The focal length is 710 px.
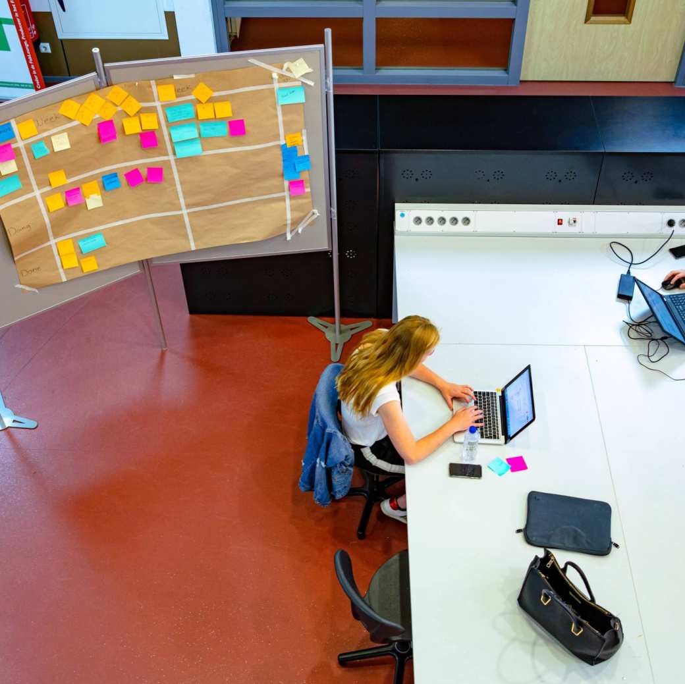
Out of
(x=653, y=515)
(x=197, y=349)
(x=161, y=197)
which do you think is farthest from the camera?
(x=197, y=349)

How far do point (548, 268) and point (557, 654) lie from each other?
1.78 m

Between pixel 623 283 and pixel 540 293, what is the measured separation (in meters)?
0.36

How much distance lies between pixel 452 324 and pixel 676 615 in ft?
4.41

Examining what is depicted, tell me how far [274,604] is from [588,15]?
433 cm

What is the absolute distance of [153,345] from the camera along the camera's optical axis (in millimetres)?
3871

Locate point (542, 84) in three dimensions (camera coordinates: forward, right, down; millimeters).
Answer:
(5160, 1446, -1863)

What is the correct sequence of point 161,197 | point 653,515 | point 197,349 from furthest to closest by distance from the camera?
point 197,349, point 161,197, point 653,515

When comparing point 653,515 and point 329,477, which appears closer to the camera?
point 653,515

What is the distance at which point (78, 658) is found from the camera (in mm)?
2572

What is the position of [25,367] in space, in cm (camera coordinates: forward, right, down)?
(375, -167, 13)

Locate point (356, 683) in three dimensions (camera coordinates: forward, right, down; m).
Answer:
(2.47, 0.05, 1.18)

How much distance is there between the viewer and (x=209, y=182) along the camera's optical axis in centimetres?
314

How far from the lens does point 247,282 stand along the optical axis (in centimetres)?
395

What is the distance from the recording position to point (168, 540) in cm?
294

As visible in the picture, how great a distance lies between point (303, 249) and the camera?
3.47m

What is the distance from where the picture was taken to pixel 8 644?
103 inches

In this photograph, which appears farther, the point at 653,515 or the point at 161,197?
the point at 161,197

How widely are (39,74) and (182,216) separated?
287 cm

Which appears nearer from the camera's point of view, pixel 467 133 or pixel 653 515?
pixel 653 515

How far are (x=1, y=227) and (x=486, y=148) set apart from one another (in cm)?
213

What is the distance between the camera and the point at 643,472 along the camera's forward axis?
2344 millimetres

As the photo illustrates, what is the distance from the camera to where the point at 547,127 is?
3387 mm
